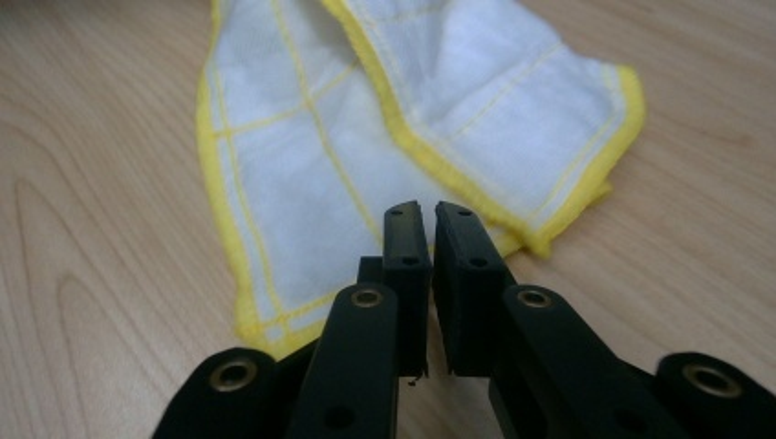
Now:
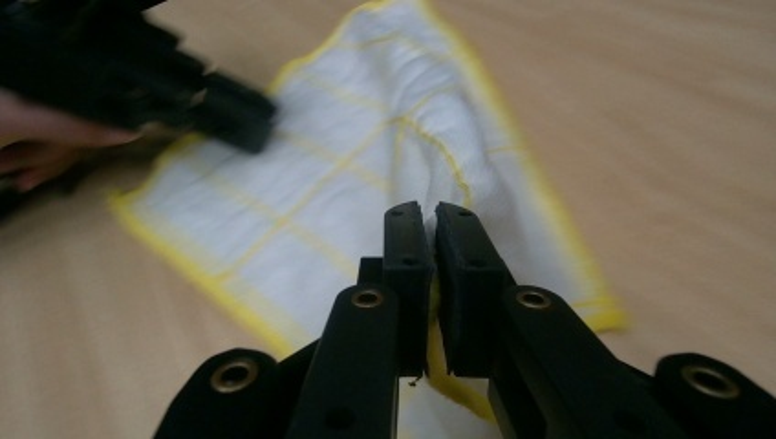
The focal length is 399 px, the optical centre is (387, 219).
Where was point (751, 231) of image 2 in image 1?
[677, 154]
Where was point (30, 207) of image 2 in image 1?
out of view
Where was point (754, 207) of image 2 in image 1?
[682, 132]
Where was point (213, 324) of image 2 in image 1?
[45, 227]
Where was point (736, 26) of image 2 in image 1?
out of view
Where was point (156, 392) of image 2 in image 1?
out of view
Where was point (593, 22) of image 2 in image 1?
out of view
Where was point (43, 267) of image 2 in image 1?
out of view
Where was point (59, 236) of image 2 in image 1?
out of view
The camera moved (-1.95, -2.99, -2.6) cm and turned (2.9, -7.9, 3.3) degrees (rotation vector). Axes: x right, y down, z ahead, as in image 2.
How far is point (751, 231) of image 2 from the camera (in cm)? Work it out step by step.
Match in image 1: (677, 154)
Lens distortion: small
With the camera's turn undone = (677, 154) rotated by (-2.9, 7.9, -3.3) degrees = (764, 148)
Shift in y = 148 - 231 = -83 px
Pixels from centre = 148 - 219 = -71 px
Depth = (focal length · move down - pixels from centre · move ahead) / shift = (399 · (-2.99) - (-71) · (-2.6)) / (-83) = (-1193.01 - 184.6) / (-83) = -1377.61 / (-83) = 16.6 cm
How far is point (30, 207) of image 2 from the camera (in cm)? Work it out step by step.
Match in image 1: out of view, so can't triangulate
Depth ≈ 23.5 cm
